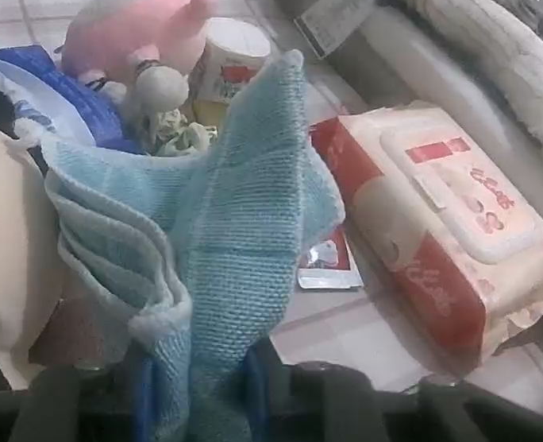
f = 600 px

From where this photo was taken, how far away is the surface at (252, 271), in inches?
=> 4.8
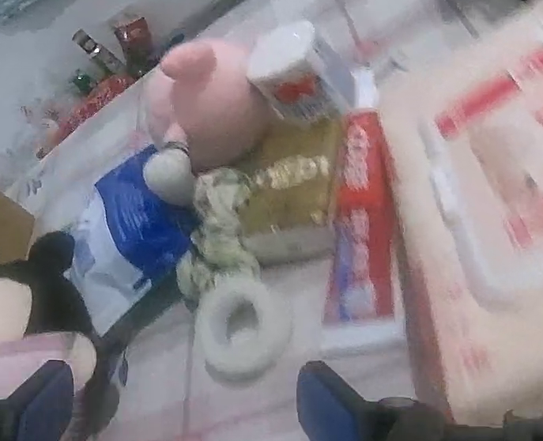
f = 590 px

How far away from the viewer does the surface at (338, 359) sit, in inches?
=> 10.3
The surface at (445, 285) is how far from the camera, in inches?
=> 7.6
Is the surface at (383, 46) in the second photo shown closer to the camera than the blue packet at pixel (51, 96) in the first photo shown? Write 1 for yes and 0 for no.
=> 0
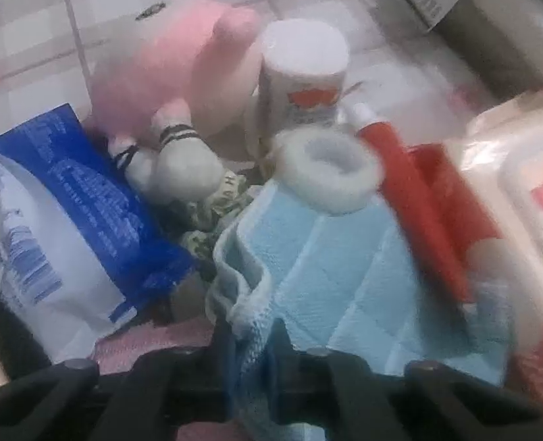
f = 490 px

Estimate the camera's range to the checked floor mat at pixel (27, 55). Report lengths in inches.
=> 12.2
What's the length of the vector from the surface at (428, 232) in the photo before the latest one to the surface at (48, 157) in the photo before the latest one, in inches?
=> 22.2
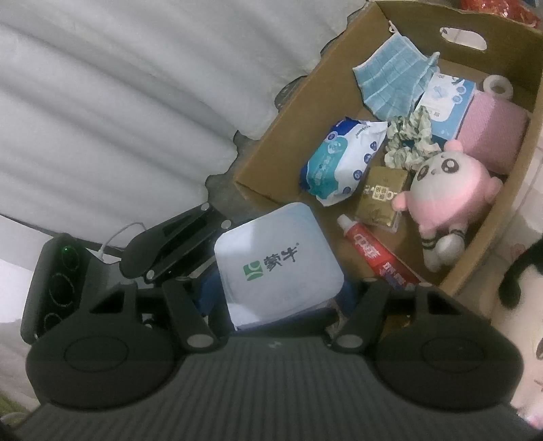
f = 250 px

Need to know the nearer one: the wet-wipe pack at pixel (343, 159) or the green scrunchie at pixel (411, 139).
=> green scrunchie
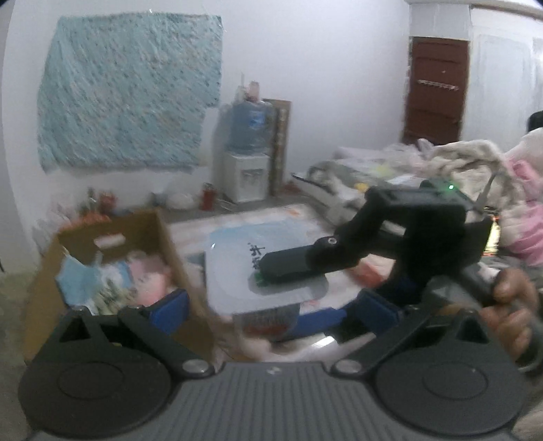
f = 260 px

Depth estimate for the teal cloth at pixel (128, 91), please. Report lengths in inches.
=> 56.3
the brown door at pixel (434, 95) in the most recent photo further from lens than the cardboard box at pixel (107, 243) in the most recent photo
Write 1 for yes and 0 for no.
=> 1
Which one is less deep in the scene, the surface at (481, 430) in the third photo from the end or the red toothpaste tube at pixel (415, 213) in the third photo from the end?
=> surface at (481, 430) in the third photo from the end
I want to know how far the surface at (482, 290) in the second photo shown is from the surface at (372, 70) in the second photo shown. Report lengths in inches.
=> 8.7
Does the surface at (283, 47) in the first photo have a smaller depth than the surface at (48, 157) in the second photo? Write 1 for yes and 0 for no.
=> 1
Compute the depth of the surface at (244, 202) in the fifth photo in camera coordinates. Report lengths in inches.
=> 79.2
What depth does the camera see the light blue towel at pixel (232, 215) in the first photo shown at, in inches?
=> 4.9
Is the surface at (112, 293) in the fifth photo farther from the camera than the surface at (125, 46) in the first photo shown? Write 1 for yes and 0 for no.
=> 1
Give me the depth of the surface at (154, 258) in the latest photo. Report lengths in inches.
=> 21.9
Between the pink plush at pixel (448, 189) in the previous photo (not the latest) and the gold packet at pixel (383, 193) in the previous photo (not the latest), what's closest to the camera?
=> pink plush
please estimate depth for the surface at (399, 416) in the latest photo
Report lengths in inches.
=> 1.5
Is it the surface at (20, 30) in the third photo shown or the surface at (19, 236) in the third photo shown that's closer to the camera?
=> surface at (19, 236) in the third photo shown
